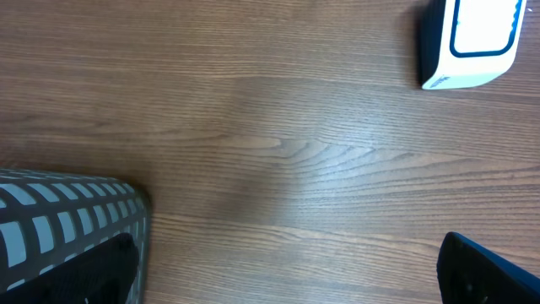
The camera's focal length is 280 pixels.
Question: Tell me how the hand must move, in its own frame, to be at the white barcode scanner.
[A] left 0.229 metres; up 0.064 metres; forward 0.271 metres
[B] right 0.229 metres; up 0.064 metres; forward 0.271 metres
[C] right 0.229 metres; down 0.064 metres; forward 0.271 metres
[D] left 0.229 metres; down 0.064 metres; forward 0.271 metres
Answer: [B]

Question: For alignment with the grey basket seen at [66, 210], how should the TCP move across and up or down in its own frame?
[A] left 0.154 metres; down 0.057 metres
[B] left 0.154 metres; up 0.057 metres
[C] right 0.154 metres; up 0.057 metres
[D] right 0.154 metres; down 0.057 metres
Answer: [A]

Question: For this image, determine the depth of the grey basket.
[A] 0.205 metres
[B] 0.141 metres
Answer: [A]

